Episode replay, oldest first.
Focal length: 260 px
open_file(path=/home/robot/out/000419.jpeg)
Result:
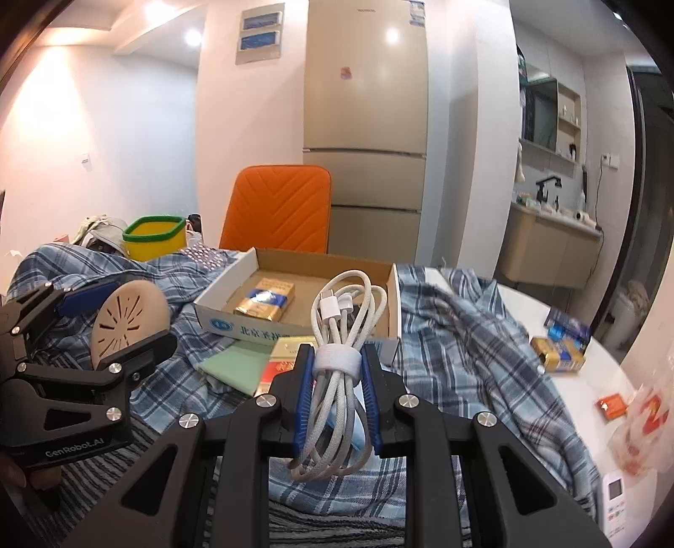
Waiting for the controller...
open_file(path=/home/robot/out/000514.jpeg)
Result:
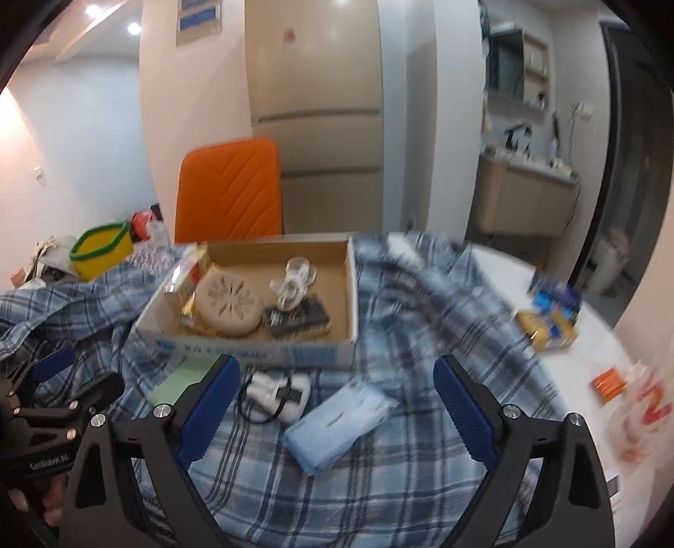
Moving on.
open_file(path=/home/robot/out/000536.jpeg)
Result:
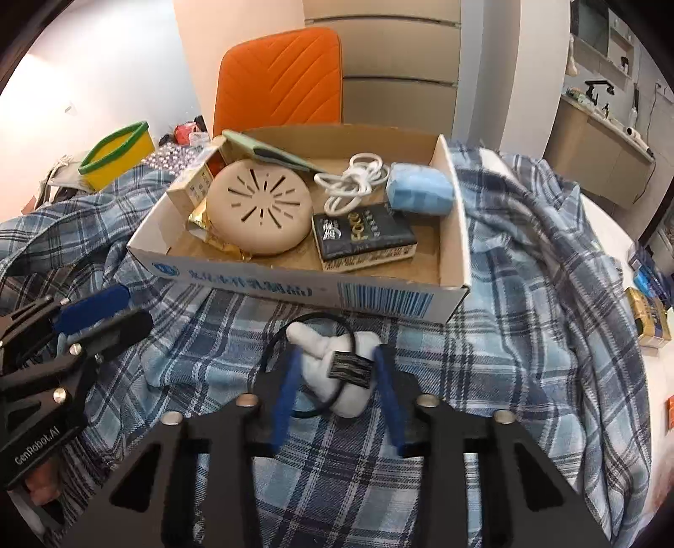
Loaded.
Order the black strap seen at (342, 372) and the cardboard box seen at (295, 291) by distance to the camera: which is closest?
The black strap.

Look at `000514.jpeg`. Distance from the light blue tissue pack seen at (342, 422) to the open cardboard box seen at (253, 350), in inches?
Approx. 4.0 inches.

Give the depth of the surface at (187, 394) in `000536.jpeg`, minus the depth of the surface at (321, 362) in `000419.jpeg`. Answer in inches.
0.9 inches.

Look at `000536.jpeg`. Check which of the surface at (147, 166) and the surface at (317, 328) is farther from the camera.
The surface at (147, 166).

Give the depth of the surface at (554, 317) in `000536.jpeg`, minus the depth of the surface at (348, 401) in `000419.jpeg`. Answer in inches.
1.5 inches.

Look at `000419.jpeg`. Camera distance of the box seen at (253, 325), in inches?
Approx. 10.5 inches.

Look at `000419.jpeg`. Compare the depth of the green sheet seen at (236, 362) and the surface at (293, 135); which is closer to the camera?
The green sheet seen at (236, 362).

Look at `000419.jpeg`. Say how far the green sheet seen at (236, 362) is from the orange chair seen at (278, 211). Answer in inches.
Approx. 21.7 inches.

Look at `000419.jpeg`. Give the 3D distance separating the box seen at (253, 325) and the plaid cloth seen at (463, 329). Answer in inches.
Approx. 9.8 inches.

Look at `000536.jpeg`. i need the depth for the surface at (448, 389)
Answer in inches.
Approx. 4.8 inches.

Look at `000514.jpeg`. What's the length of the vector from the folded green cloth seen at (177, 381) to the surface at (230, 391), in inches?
Approx. 6.3 inches.

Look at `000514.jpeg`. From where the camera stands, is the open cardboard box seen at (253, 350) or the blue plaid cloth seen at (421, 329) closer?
The open cardboard box.

